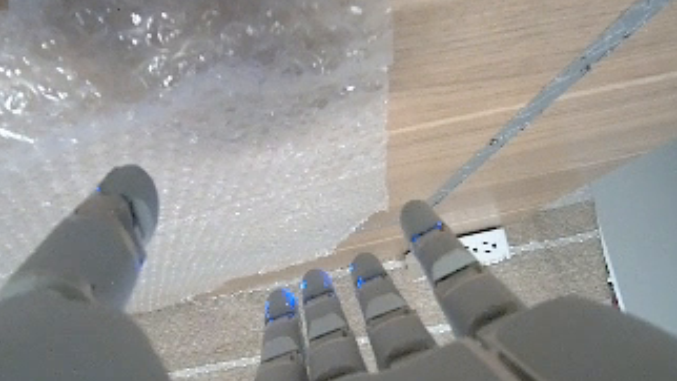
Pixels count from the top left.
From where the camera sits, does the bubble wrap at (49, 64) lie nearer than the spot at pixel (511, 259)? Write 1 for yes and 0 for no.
1
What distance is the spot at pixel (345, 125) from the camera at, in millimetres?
240
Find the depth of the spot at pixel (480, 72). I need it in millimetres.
235
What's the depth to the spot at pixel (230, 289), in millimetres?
703
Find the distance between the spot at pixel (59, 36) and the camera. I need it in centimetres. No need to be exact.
13
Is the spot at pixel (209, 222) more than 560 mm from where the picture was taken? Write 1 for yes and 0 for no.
0
